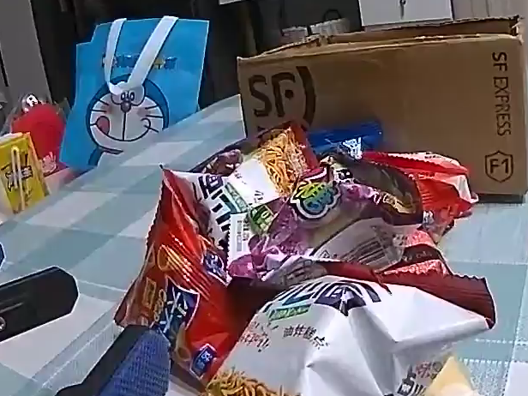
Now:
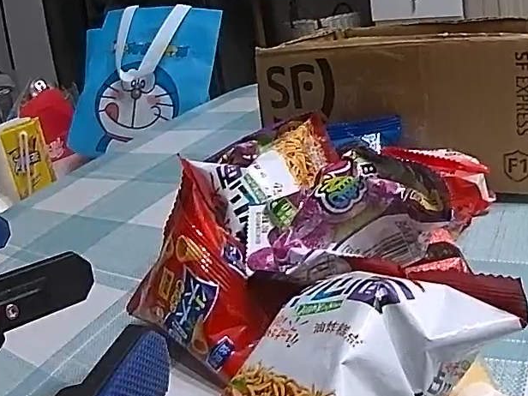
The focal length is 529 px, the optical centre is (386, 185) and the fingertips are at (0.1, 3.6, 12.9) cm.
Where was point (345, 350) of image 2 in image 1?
[311, 353]
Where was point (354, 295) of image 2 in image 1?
[321, 299]
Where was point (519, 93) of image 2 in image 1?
[498, 93]
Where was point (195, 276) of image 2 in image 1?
[176, 285]
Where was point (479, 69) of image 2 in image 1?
[456, 71]
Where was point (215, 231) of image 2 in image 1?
[196, 240]
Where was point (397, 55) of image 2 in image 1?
[375, 60]
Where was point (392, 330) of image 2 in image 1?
[358, 332]
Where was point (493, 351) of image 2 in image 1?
[468, 352]
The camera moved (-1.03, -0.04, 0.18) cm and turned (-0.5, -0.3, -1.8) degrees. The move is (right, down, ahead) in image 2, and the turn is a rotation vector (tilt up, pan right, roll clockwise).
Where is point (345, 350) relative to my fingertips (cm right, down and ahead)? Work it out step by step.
Same point in image 1: (311, 353)
Lens distortion: small
Corrected for the turn = (311, 353) rotated by (0.5, 0.3, 1.8) degrees = (309, 345)
Disparity in x = 309 - 345 = -36 px
Pixels from centre = 309 - 386 = -77 px
Depth = (focal length * move right - pixels from centre * move ahead) / disparity = (529 * (-1.03) - (-77) * 0.18) / (-36) = (-544.87 - (-13.86)) / (-36) = -531.01 / (-36) = 14.8 cm
Right of the camera: about -1.2 cm
Down from the camera: about 4.8 cm
Offset = (right, down, depth) - fingertips = (-1.2, 4.8, 14.8) - (0.1, 3.6, 12.9) = (-1.3, 1.2, 1.9) cm
Between the fingers? no
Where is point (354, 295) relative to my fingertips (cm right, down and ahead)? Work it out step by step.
Same point in image 1: (321, 299)
Lens distortion: small
Corrected for the turn = (321, 299) rotated by (0.5, 0.3, 1.8) degrees = (320, 292)
Disparity in x = 320 - 354 = -34 px
Pixels from centre = 320 - 386 = -66 px
Depth = (focal length * move right - pixels from centre * move ahead) / disparity = (529 * (-1.03) - (-66) * 0.18) / (-34) = (-544.87 - (-11.88)) / (-34) = -532.99 / (-34) = 15.7 cm
Right of the camera = (x - centre x) * depth / focal length = (354 - 386) * 15.7 / 529 = -0.9 cm
Down from the camera = (y - centre y) * depth / focal length = (295 - 185) * 15.7 / 529 = 3.3 cm
Offset = (right, down, depth) - fingertips = (-0.9, 3.3, 15.7) - (0.1, 3.6, 12.9) = (-1.0, -0.3, 2.8) cm
Between the fingers? no
